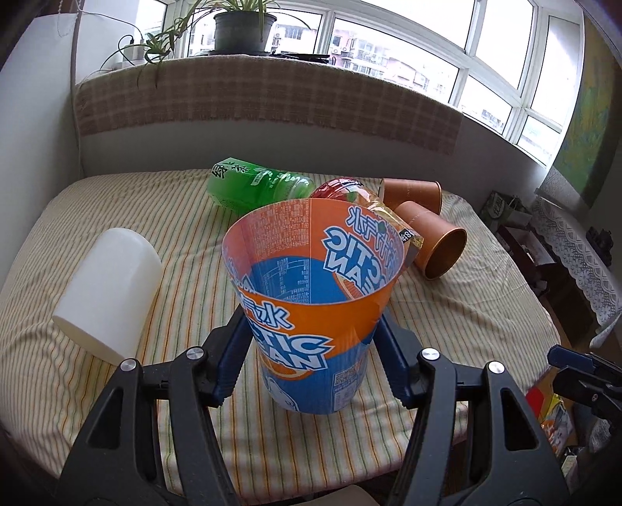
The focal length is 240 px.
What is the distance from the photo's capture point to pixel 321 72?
0.37m

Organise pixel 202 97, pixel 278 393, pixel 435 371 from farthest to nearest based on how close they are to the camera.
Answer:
pixel 202 97 → pixel 278 393 → pixel 435 371

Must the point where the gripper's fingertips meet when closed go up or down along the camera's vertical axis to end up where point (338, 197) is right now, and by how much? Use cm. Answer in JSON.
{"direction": "up", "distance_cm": 7.6}

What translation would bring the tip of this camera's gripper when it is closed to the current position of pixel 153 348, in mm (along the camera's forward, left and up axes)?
(15, 124, -45)

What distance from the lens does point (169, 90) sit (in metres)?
0.32

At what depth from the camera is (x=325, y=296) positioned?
132mm

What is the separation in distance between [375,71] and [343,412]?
1.41 metres

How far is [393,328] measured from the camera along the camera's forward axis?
0.293ft

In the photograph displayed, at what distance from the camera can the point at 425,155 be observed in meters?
0.52

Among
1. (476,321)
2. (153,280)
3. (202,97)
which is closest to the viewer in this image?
(153,280)

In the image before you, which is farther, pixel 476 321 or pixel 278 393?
pixel 476 321

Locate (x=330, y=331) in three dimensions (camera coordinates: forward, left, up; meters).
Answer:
(0.073, -0.006, -0.027)

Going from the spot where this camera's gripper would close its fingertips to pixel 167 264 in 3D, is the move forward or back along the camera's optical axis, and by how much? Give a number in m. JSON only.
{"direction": "forward", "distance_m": 0.077}

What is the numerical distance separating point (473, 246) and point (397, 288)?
20.1 centimetres

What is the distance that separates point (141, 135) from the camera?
0.36 m

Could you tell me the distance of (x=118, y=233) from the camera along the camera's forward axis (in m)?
0.14

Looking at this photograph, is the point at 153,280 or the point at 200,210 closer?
the point at 153,280

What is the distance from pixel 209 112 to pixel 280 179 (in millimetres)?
287

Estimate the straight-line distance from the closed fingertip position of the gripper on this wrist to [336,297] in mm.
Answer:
15

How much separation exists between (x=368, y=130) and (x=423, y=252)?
344 millimetres

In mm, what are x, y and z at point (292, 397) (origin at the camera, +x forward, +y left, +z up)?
(105, 10, -77)

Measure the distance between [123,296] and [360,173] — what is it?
1.682ft

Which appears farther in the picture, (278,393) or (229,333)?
(278,393)

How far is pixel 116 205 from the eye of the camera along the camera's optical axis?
9.95 inches

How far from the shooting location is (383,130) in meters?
0.47

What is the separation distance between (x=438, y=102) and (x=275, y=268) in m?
0.57

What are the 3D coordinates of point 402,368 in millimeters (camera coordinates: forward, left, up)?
(71, -31, -42)
